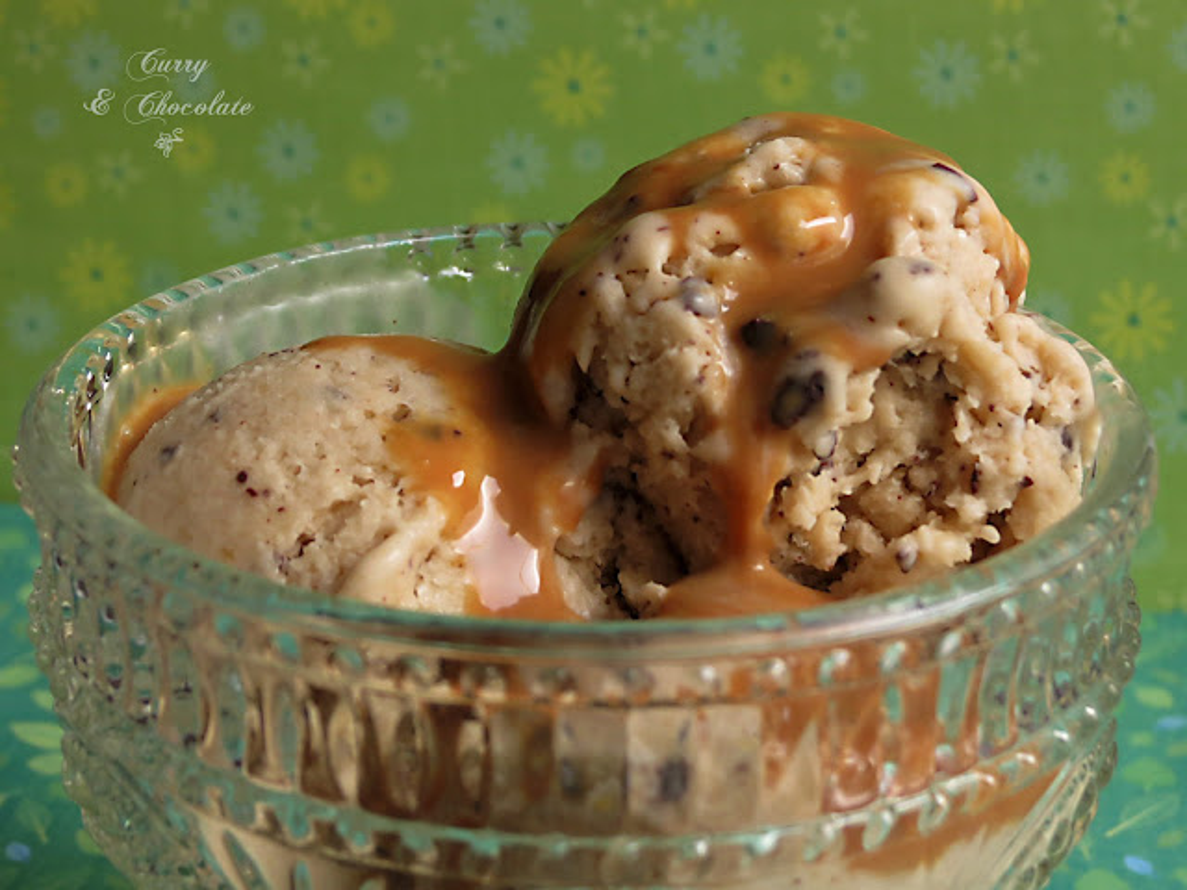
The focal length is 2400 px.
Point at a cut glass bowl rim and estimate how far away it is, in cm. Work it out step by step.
Pixel: (384, 622)
Opposite edges: (13, 455), (1145, 520)
Apparent size = √((1145 − 13)² + (520 − 455)²) = 1134 px
Actual size ≈ 11.0 cm
Depth = focal length × actual size ÷ apparent size = 2400 × 11.0 ÷ 1134 = 23.3 cm
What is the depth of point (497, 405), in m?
0.269
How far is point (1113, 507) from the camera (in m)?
0.243
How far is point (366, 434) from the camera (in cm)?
26.6
